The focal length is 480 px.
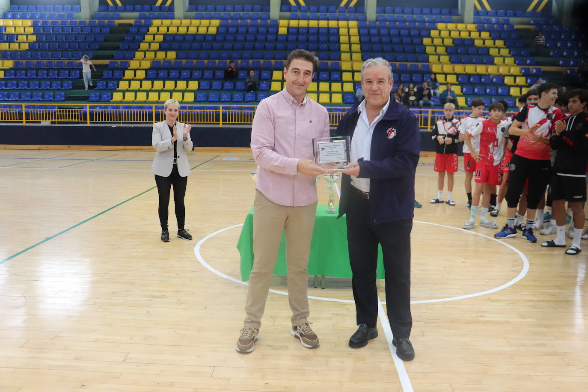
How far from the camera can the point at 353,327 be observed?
3377 millimetres

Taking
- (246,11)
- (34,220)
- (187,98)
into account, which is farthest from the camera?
(246,11)

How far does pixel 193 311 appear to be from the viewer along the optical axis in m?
3.60

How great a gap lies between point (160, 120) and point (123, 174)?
6.09 meters

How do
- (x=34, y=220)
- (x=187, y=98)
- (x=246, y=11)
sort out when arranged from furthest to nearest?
(x=246, y=11)
(x=187, y=98)
(x=34, y=220)

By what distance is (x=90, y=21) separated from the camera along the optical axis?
22.7 meters

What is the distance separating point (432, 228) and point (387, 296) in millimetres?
3472

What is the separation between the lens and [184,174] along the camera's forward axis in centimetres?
539

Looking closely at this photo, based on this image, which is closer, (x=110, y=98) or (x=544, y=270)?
(x=544, y=270)

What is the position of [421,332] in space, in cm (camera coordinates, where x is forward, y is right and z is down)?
(331, 88, 94)

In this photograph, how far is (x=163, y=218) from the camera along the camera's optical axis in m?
5.45

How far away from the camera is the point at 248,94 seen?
17.0 meters

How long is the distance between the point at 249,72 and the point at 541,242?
14200 millimetres

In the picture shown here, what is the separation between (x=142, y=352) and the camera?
2.94 meters

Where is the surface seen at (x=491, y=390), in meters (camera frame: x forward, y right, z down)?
(2.59, 1.07, 1.05)

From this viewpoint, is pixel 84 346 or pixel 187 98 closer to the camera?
pixel 84 346

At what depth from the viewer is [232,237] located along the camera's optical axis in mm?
5656

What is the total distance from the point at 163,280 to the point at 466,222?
4148 millimetres

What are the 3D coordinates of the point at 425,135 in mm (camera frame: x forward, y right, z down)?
(14906, 4094, -1871)

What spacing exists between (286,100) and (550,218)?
4.69 metres

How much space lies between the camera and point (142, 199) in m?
7.80

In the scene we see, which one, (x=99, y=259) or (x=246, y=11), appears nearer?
(x=99, y=259)

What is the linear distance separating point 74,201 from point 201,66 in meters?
12.8
